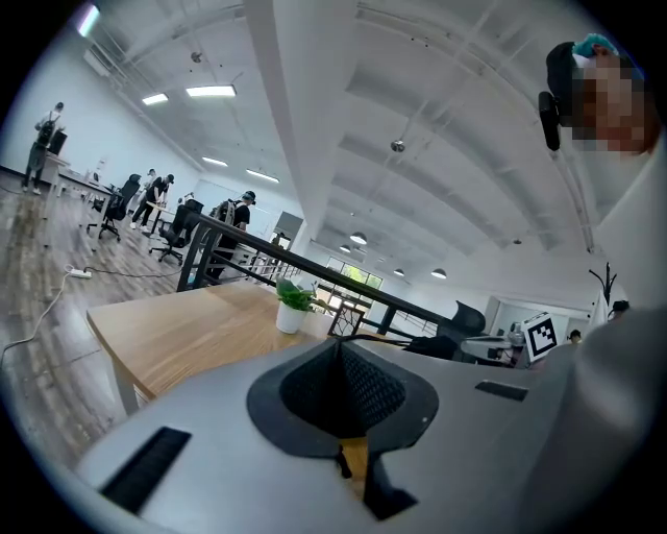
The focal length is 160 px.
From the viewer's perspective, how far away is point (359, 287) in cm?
102.9

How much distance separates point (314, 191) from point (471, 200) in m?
3.596

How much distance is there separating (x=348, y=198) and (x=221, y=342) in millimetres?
4831

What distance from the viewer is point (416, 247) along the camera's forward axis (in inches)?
206.61

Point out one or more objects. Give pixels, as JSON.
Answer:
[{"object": "thin cord", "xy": [380, 341]}]

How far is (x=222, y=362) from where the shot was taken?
0.246 m

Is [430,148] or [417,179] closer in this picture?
[430,148]

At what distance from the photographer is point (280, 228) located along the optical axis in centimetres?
506.8

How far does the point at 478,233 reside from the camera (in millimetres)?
3386

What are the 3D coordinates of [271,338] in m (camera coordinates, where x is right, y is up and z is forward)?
(-0.187, -0.225, 0.428)

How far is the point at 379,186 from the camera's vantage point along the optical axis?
368.3 centimetres

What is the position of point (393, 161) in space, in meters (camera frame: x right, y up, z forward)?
(1.233, 2.128, 2.827)

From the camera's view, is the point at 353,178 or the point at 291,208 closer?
the point at 353,178

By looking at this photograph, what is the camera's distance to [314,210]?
14.541ft

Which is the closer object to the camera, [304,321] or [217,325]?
[217,325]

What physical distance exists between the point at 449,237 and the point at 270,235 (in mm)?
5671

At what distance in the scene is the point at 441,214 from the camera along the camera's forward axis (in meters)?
3.569

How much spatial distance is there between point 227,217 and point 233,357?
7.485 ft
